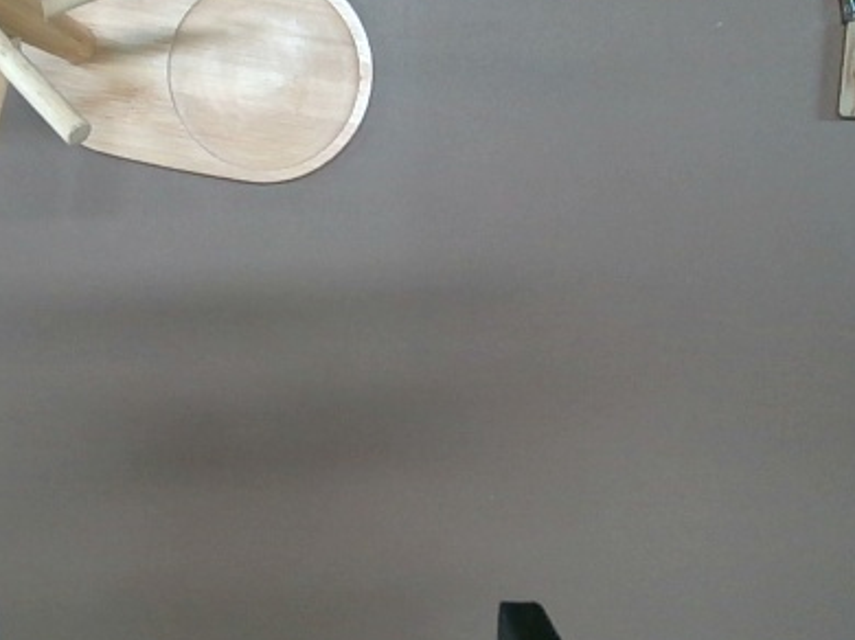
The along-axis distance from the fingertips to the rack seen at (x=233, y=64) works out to 37.2 cm.
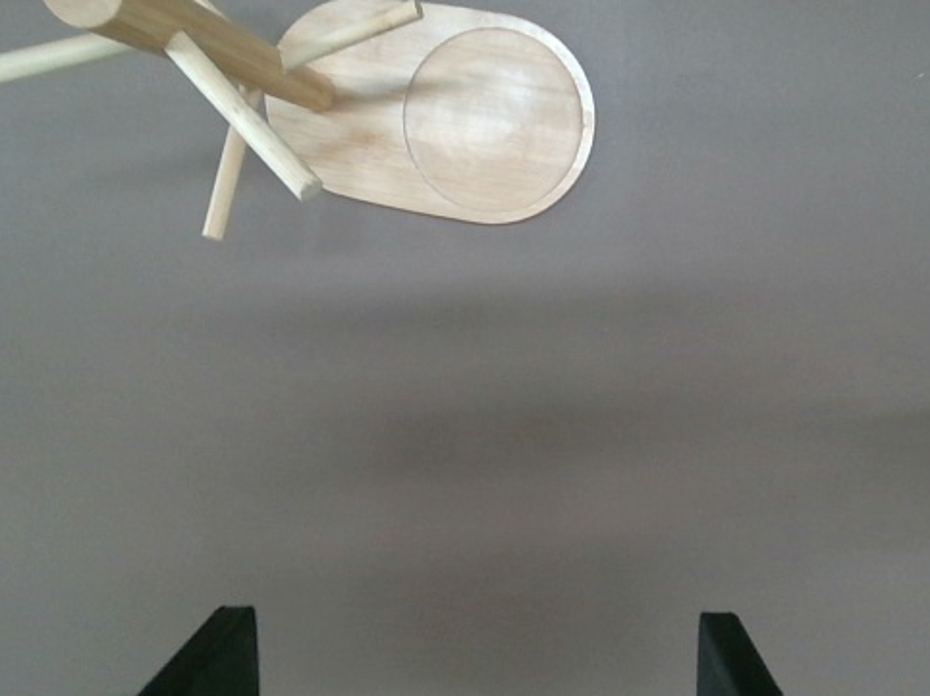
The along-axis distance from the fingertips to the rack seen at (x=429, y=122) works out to 34.0 cm.
